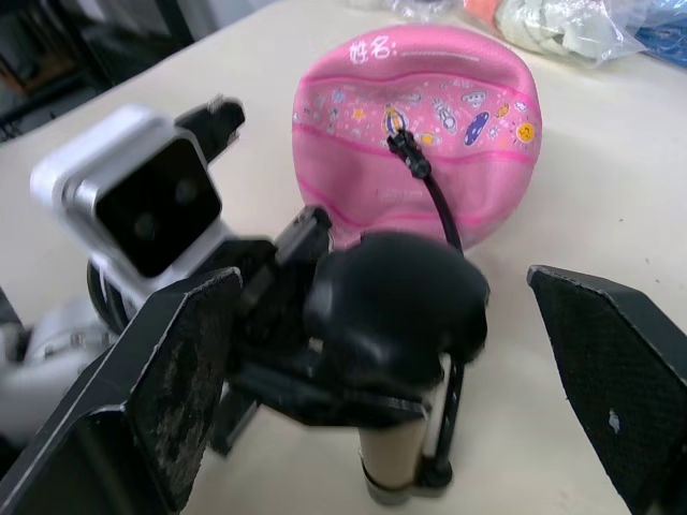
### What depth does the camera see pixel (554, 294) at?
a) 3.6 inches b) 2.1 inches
a

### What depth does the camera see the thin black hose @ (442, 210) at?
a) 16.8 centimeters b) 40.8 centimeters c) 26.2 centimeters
c

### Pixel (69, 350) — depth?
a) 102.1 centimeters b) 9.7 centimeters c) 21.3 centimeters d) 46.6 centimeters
c

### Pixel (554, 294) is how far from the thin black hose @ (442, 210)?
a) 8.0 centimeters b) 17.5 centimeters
b

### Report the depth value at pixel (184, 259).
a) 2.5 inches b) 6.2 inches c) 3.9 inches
b

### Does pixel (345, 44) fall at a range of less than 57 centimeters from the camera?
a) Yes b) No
a

